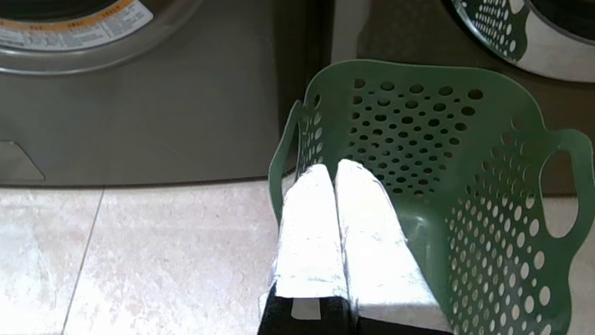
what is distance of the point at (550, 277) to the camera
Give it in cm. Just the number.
44.1
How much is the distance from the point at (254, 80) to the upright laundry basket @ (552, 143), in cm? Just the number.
38.6
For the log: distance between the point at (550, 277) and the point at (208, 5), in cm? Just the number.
47.8
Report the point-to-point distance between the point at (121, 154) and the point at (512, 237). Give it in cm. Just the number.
60.3
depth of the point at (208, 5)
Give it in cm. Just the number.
54.4
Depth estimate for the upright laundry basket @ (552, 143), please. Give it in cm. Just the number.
50.2
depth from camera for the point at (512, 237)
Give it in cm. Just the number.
54.0
